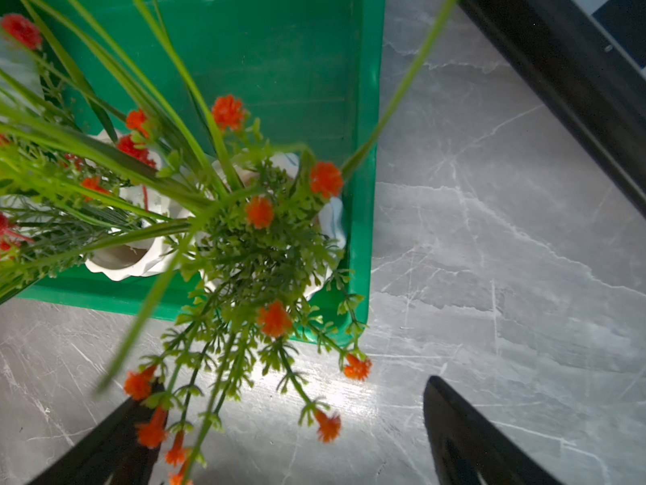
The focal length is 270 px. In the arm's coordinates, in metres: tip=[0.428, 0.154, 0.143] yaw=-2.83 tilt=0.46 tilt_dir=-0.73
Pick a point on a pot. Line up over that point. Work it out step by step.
Pot: at (334, 215)
Going straight down, the gripper lands at: (334, 292)
Error right in the picture ≈ 0.006 m
Error up in the picture ≈ 0.058 m
Picture right, in the arm's axes = (cos(yaw), sin(yaw)) = (cos(-2.83), sin(-2.83)) = (-0.952, -0.307)
Picture up, in the arm's axes = (-sin(yaw), cos(yaw)) = (0.307, -0.952)
Move = error right * picture right + error up * picture up = 0.006 * (-0.952, -0.307) + 0.058 * (0.307, -0.952) = (0.012, -0.057) m
Goal = tip + move = (0.428, 0.154) + (0.012, -0.057) = (0.440, 0.097) m
Length of the move = sqrt(0.012^2 + (-0.057)^2) = 0.058 m
Lined up already (within 0.02 m)? 0.058 >= 0.02, so no
